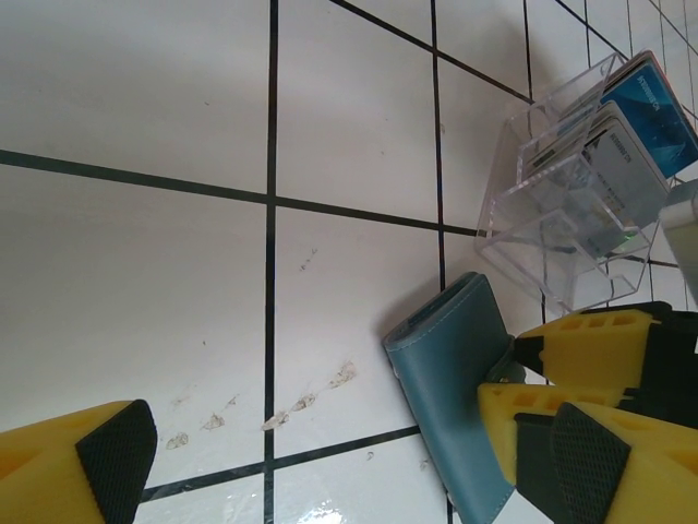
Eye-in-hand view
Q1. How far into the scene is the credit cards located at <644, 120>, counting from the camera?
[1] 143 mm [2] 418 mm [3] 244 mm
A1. 3

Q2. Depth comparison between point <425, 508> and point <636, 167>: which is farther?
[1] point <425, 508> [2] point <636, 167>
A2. 2

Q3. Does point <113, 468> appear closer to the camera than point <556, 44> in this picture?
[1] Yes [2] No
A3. 1

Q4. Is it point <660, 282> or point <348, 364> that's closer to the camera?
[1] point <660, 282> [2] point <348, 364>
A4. 2

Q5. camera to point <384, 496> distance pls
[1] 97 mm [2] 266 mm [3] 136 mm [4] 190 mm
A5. 4

